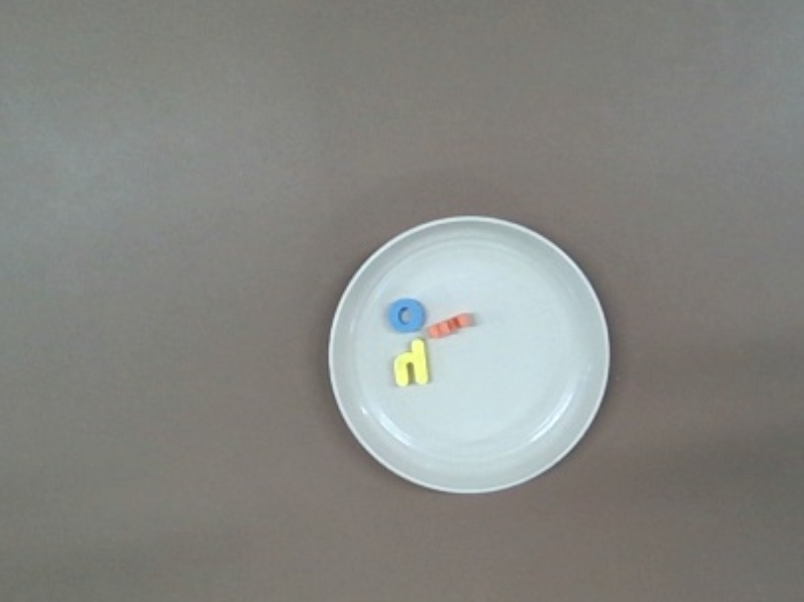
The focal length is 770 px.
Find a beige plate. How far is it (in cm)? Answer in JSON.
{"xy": [517, 383], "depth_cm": 56.5}
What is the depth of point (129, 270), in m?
0.549
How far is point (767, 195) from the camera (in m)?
0.545
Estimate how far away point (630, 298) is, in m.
0.559
